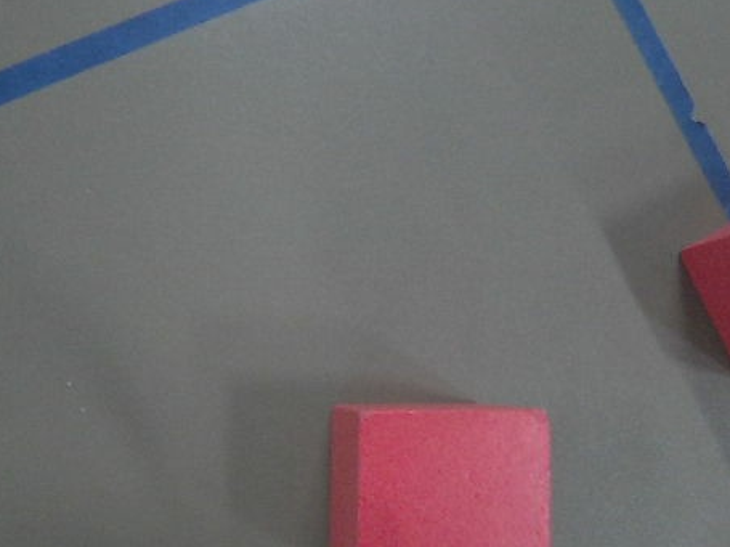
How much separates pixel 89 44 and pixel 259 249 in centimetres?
8.3

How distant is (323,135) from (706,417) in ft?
0.528

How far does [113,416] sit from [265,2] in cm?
14.0

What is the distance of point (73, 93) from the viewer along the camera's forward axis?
0.229 meters

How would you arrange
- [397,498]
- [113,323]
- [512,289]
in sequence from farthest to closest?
[512,289], [113,323], [397,498]

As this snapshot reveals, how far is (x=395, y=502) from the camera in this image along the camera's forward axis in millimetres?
180

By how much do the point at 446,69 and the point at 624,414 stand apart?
0.130 m

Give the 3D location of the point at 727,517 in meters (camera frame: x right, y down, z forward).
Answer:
(0.122, 0.082, 0.252)

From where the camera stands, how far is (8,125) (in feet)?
0.734

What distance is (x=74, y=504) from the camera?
0.699 ft

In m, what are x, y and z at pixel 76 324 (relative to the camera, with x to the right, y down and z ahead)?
(-0.086, 0.015, 0.220)

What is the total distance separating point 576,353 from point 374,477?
100 mm

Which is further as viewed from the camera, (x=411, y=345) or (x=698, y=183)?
(x=698, y=183)

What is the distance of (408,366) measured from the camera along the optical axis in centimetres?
23.8

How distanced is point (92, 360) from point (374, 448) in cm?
9.4

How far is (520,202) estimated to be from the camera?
0.253 m

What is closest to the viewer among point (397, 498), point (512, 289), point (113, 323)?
point (397, 498)

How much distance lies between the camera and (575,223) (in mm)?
256

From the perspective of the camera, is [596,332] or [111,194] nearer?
[111,194]

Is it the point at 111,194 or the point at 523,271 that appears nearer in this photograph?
the point at 111,194

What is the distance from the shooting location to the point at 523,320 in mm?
247

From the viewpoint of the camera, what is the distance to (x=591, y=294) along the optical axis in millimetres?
253

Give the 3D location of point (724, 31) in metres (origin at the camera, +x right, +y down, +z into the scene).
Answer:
(0.131, -0.089, 0.278)
